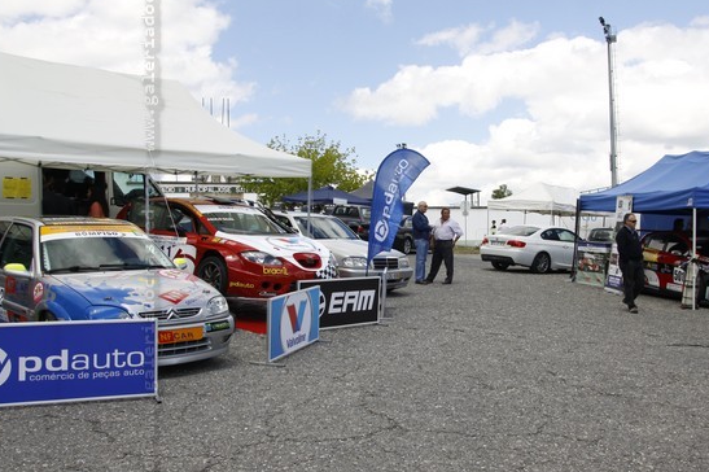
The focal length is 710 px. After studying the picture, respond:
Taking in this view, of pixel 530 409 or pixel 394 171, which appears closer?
pixel 530 409

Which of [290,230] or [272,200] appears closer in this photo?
[290,230]

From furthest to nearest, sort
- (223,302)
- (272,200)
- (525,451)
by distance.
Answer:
1. (272,200)
2. (223,302)
3. (525,451)

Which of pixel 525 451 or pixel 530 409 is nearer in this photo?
pixel 525 451

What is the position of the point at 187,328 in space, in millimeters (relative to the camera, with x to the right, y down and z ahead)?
(-1515, 845, 6526)

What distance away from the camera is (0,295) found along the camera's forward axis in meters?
7.29

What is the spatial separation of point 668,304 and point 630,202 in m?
2.09

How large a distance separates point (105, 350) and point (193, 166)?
5.76m

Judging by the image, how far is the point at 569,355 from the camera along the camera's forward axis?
7.70 m

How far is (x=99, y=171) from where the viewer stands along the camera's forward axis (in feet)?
41.8

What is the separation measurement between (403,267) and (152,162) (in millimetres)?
4777

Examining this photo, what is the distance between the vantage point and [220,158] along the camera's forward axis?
37.1 ft

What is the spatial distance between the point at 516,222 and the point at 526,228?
58.6 feet

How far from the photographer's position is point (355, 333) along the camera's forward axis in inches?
350

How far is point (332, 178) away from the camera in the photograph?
5023 cm

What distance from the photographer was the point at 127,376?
18.7ft

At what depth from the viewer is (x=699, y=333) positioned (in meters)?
9.38

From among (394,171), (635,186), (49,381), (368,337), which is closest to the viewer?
(49,381)

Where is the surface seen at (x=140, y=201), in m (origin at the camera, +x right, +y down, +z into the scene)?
(-3.41, -0.55, 11.55)

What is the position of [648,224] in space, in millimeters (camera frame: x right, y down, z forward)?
(8224, -309, 19331)

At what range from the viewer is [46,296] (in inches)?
259

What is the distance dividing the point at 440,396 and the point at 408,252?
63.6ft

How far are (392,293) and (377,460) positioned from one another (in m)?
8.83
